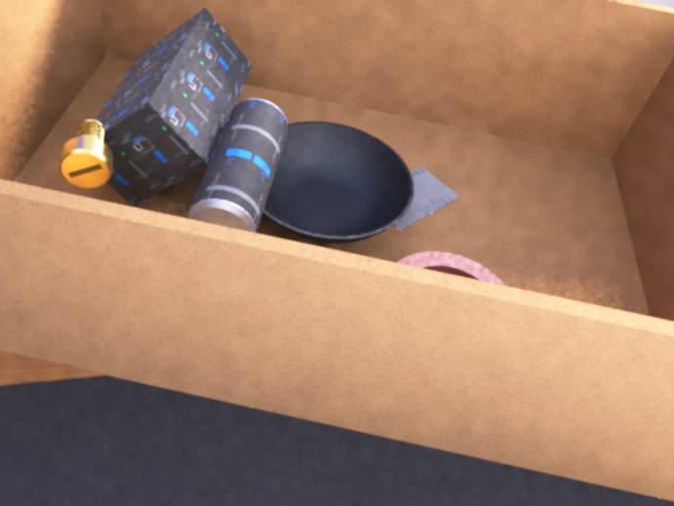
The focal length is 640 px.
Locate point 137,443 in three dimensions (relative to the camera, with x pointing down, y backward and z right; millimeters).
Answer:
(129, -427, -135)

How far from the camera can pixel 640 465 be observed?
43.8cm

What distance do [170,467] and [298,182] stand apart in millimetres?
299

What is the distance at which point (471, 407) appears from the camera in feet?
1.37

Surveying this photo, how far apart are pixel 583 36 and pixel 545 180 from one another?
144 mm

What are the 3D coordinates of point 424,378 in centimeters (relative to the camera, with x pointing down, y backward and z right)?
(7.8, -40.1, 5.4)

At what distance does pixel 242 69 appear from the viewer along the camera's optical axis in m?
0.61

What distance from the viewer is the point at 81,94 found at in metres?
0.66

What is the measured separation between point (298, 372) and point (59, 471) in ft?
0.55

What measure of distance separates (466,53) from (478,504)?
435mm

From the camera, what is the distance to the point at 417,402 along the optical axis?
42.1cm

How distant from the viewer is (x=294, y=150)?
24.55 inches

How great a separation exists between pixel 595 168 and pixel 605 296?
18.8 centimetres

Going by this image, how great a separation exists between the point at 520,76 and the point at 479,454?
1.303ft

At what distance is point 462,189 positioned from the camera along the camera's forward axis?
65.6 cm

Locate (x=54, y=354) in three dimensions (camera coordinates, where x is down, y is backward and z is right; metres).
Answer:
(0.073, -0.446, -0.202)

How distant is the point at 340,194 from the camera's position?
616 millimetres

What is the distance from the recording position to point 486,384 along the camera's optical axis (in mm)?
395
